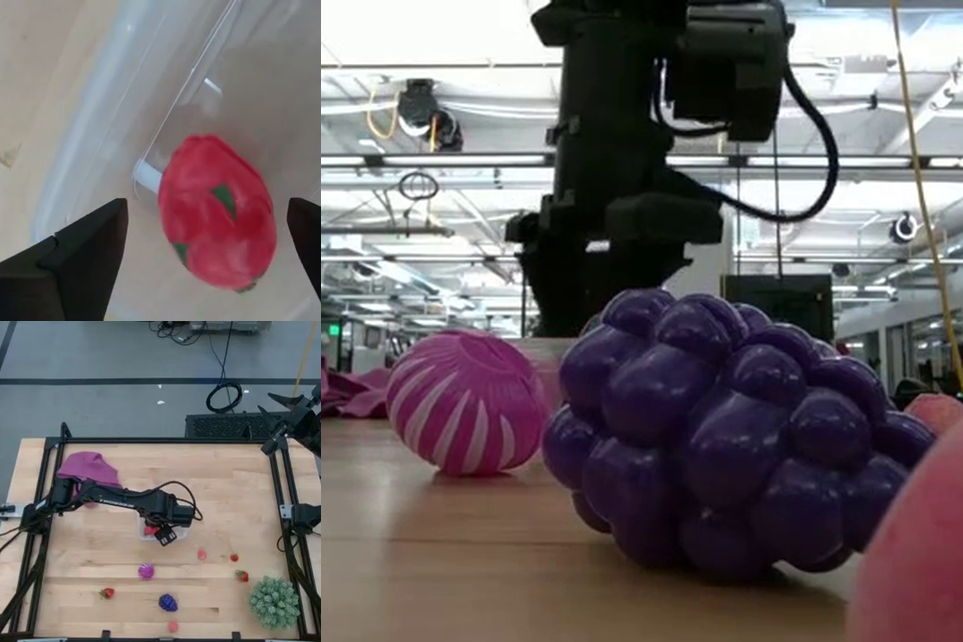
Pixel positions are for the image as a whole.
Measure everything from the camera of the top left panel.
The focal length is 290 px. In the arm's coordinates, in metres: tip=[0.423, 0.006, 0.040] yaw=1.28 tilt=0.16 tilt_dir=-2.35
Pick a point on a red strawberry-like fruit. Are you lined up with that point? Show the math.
Red strawberry-like fruit: at (217, 214)
Spot straight below the gripper: (211, 213)
Error right in the picture: about 0.003 m
Error up in the picture: about 0.002 m
Picture right, in the arm's axes = (cos(yaw), sin(yaw)) = (cos(1.28), sin(1.28)) = (0.287, 0.958)
Picture up, in the arm's axes = (-sin(yaw), cos(yaw)) = (-0.958, 0.287)
Move = error right * picture right + error up * picture up = 0.003 * (0.287, 0.958) + 0.002 * (-0.958, 0.287) = (-0.001, 0.003) m
Target = tip + move = (0.423, 0.006) + (-0.001, 0.003) = (0.422, 0.009) m
Length of the move = sqrt((-0.001)^2 + 0.003^2) = 0.003 m
Lined up (within 0.02 m)? 0.003 < 0.02, so yes
